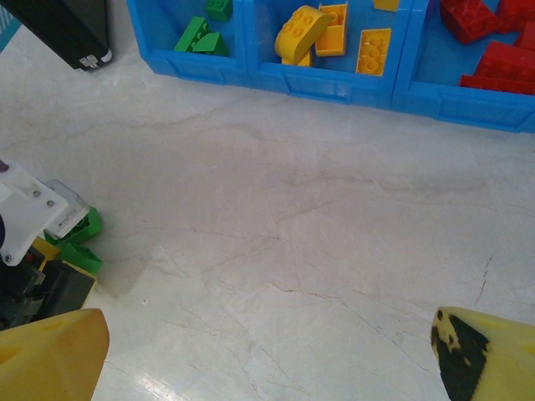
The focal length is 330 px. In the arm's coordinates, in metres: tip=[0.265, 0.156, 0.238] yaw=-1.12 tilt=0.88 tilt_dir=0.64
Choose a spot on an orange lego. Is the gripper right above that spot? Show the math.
Orange lego: pixel (307, 24)
Spot straight below the gripper: (325, 334)
Error right in the picture ≈ 0.011 m (measured parallel to the ground, though from here the point appears left of the landing spot)
Error up in the picture ≈ 0.303 m
Picture right, in the arm's axes = (cos(yaw), sin(yaw)) = (cos(-1.12), sin(-1.12)) = (0.436, -0.900)
Picture up, in the arm's axes = (-sin(yaw), cos(yaw)) = (0.900, 0.436)
Move = error right × picture right + error up × picture up = 0.011 × (0.436, -0.900) + 0.303 × (0.900, 0.436) = (0.277, 0.122) m
Goal = tip + move = (0.265, 0.156) + (0.277, 0.122) = (0.542, 0.278) m
Length of the move = √(0.277² + 0.122²) = 0.303 m
Lined up (within 0.02 m)? 0.303 ≥ 0.02, so no
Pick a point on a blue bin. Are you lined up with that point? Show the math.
Blue bin: pixel (435, 60)
Spot straight below the gripper: (325, 334)
Error right in the picture ≈ 0.144 m
Error up in the picture ≈ 0.276 m
Picture right, in the arm's axes = (cos(yaw), sin(yaw)) = (cos(-1.12), sin(-1.12)) = (0.436, -0.900)
Picture up, in the arm's axes = (-sin(yaw), cos(yaw)) = (0.900, 0.436)
Move = error right × picture right + error up × picture up = 0.144 × (0.436, -0.900) + 0.276 × (0.900, 0.436) = (0.311, -0.009) m
Goal = tip + move = (0.265, 0.156) + (0.311, -0.009) = (0.576, 0.147) m
Length of the move = √(0.311² + (-0.009)²) = 0.311 m
Lined up (within 0.02 m)? 0.311 ≥ 0.02, so no
